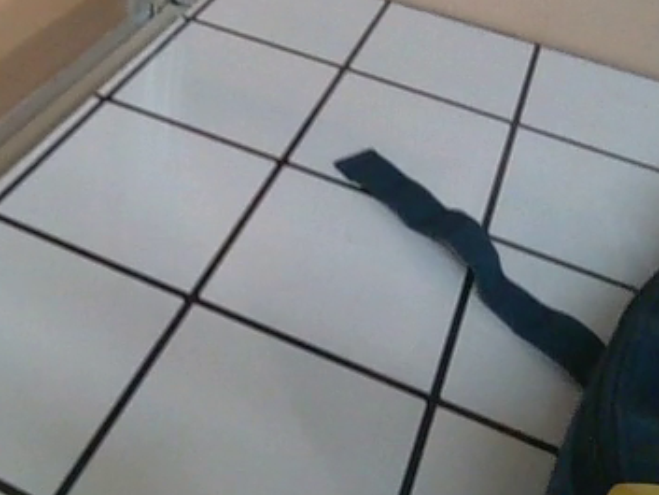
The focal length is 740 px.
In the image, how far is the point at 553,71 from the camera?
1.549ft

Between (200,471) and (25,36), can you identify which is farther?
(25,36)

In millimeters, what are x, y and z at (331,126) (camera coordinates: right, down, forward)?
(0, -63, 391)

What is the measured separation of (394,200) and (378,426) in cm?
12.1

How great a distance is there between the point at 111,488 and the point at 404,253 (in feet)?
0.537

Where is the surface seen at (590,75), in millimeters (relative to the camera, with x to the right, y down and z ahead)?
(157, -105, 478)

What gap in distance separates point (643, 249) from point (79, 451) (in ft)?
0.887

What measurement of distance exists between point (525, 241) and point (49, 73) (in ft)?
0.949

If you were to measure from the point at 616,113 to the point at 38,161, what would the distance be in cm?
32.4

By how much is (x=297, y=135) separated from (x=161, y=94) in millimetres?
76

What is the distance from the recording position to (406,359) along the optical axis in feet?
0.953

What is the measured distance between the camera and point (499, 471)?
0.264 m

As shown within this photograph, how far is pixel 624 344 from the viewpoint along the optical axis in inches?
10.16

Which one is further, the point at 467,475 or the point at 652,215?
the point at 652,215

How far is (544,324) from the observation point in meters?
0.313

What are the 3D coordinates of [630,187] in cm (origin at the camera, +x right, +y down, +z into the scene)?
(15.1, -3.0, 40.1)

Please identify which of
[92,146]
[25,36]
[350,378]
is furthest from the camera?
[25,36]

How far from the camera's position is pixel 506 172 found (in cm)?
38.9

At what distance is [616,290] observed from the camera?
34.3 cm

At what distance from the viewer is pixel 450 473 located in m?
0.259

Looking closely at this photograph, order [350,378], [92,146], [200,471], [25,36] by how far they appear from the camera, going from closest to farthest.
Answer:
1. [200,471]
2. [350,378]
3. [92,146]
4. [25,36]

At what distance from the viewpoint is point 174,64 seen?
0.405m
